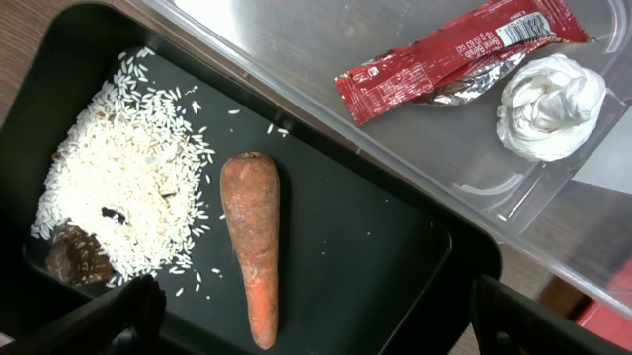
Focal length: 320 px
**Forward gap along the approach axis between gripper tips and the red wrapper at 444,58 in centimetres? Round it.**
12 cm

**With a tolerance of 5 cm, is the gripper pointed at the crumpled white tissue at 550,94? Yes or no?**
no

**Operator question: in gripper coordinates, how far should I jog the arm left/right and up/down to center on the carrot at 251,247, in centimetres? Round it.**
4 cm to the left and 4 cm down

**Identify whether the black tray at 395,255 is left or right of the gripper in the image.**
right

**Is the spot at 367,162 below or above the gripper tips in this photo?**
above

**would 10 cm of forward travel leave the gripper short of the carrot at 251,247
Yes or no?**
no

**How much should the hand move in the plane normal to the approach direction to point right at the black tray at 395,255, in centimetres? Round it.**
5 cm to the right and 7 cm down

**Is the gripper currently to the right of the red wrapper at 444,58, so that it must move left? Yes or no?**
no

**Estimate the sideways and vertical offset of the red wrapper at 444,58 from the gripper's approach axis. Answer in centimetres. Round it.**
7 cm to the right and 5 cm up

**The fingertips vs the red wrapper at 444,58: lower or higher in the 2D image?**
lower

